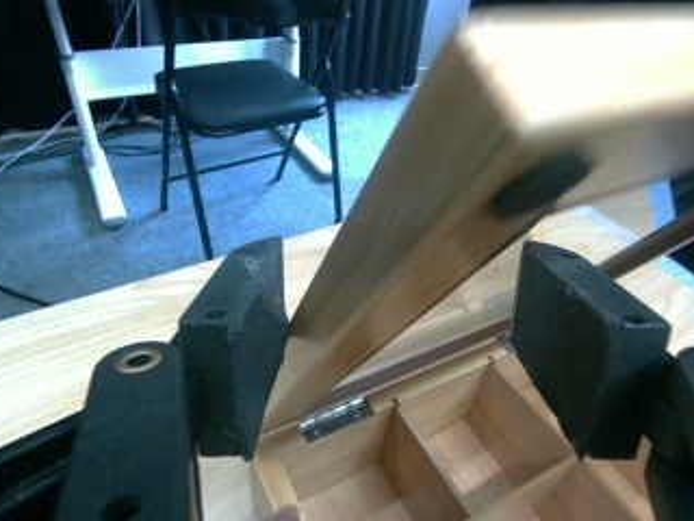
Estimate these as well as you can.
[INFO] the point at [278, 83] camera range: 127.0cm
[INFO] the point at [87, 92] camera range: 154.1cm
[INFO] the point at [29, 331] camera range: 36.6cm
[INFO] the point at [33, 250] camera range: 134.0cm
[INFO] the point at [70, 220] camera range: 145.3cm
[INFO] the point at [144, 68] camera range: 157.2cm
